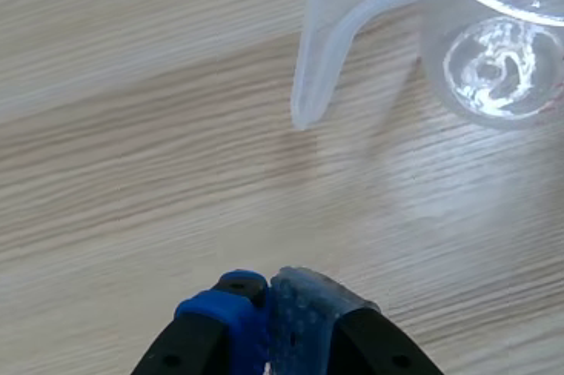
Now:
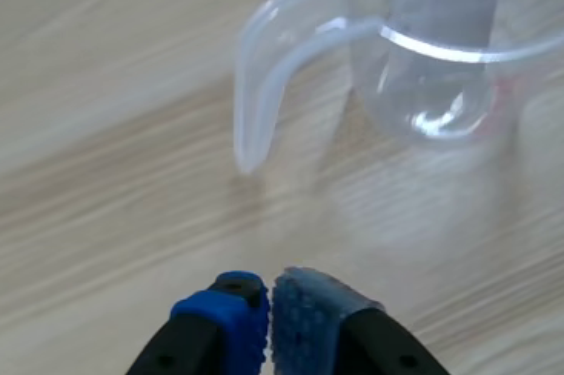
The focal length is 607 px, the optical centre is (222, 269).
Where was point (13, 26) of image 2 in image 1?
out of view
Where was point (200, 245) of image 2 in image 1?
[245, 195]
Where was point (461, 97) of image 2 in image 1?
[530, 77]
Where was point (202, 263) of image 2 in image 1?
[244, 213]
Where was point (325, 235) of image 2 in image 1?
[371, 200]
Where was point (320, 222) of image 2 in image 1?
[368, 186]
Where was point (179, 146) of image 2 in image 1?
[236, 97]
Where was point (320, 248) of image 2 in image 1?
[365, 212]
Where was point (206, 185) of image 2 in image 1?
[259, 137]
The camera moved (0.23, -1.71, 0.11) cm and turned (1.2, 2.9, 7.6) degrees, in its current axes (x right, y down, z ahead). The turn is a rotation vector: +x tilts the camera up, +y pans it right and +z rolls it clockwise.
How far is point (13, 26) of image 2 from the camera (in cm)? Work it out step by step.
Same point in image 1: out of view, so can't triangulate
Depth by eye ≈ 33.6 cm
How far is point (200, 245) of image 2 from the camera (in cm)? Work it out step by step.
Same point in image 1: (245, 195)
Lens distortion: small
Corrected for the turn = (245, 195) rotated by (-1.2, -2.9, -7.6) degrees = (205, 208)
Shift in y = 208 - 245 = -37 px
Pixels from centre = 208 - 269 = -61 px
Depth = (focal length * move down - pixels from centre * move ahead) / shift = (607 * (-1.71) - (-61) * 0.11) / (-37) = (-1037.97 - (-6.71)) / (-37) = -1031.26 / (-37) = 27.9 cm
